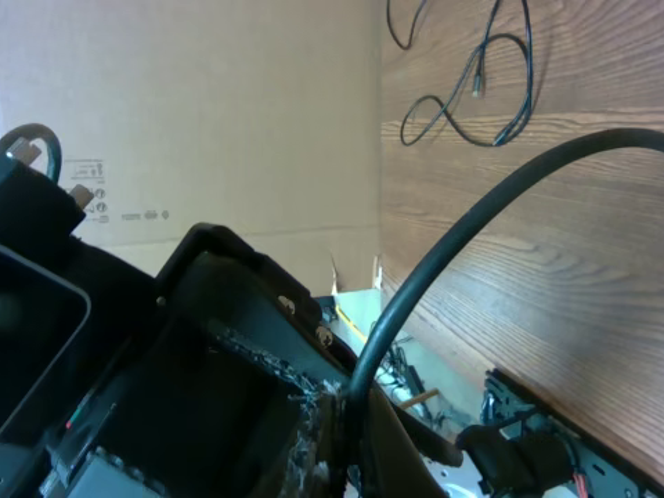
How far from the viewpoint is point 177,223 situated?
856 mm

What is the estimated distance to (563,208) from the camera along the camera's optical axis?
1.666ft

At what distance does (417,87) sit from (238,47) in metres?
0.331

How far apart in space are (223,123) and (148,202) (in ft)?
0.648

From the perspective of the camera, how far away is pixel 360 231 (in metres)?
0.982

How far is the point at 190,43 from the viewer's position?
79.5 cm

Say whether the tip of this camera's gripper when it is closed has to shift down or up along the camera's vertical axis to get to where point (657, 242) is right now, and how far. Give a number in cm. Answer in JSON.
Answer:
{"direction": "up", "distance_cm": 4.0}

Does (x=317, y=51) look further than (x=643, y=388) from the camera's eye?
Yes

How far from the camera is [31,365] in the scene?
0.353 ft

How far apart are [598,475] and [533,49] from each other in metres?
0.497

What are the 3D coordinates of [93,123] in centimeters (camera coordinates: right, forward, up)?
(-39.9, 77.4, 21.0)

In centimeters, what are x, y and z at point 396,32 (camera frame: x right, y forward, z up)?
(12.3, 83.7, 40.9)

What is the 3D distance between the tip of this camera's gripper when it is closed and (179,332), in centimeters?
6.2

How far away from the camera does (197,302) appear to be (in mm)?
132

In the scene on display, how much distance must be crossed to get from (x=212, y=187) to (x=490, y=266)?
525 mm

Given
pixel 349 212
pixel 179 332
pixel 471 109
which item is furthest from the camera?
pixel 349 212

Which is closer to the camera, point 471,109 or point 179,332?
point 179,332

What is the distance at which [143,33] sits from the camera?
0.770 metres

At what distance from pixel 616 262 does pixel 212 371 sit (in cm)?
45.9

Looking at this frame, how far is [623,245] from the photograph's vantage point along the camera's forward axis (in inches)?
17.34

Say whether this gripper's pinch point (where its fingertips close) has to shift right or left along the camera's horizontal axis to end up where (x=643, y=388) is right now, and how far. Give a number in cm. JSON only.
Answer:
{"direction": "right", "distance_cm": 31.2}

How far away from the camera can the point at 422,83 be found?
0.766 metres

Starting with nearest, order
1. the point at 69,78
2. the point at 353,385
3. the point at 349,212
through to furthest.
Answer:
the point at 353,385 → the point at 69,78 → the point at 349,212

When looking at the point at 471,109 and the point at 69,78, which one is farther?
the point at 69,78

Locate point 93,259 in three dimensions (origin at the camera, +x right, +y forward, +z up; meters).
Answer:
(-0.061, 0.118, -0.003)

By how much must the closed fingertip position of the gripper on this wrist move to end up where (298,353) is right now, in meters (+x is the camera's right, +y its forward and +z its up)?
(-0.014, 0.020, 0.008)
